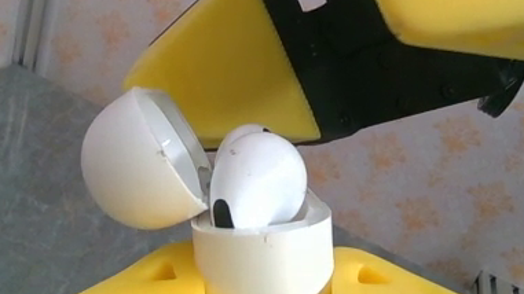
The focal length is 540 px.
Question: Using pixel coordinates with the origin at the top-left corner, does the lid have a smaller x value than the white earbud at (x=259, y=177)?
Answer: Yes

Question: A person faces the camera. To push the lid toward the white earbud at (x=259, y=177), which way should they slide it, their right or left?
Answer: Left

